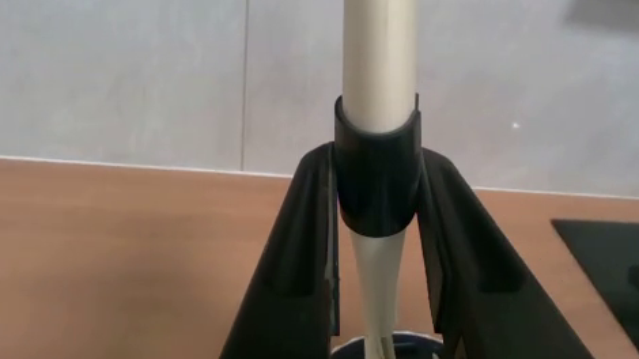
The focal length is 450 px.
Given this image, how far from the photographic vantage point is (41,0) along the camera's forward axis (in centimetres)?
55.7

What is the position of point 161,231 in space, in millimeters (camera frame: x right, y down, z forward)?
(-207, 68, 589)

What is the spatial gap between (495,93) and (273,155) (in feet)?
1.215

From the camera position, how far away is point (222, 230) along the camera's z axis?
61.6cm

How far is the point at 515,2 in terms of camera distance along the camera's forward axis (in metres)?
0.592

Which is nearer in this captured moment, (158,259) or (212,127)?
(158,259)

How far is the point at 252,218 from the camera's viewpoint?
2.131 feet

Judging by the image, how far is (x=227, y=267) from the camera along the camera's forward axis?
56.5 centimetres

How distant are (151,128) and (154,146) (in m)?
0.032

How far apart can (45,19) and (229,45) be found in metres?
0.226

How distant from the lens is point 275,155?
0.737 meters

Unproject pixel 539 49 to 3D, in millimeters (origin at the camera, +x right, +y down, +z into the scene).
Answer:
(328, -194, 641)

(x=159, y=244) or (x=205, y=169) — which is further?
(x=205, y=169)

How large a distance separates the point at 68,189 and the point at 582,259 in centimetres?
71.8

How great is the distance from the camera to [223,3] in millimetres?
571

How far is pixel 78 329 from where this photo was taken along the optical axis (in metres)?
0.459

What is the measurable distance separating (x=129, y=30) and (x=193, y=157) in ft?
0.696

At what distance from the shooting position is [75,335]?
45.4 centimetres

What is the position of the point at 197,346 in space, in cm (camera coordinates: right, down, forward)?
(-12.9, 17.6, 47.2)
